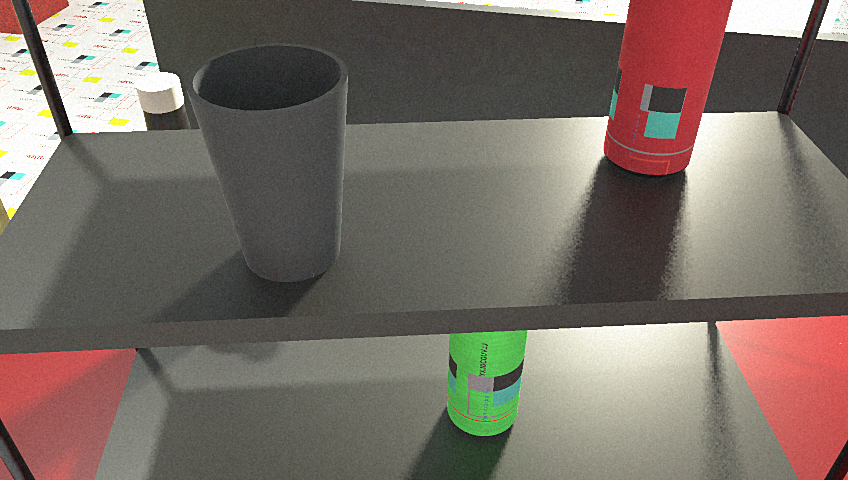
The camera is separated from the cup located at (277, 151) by 30.8 centimeters.
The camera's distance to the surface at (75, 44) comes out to 280.0 centimeters.
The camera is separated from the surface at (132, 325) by 34.1 centimeters.
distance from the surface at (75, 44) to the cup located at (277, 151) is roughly 289.6 centimeters
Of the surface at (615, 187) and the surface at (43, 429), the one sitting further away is the surface at (43, 429).
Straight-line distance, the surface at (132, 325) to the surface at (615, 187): 27.7 centimeters.
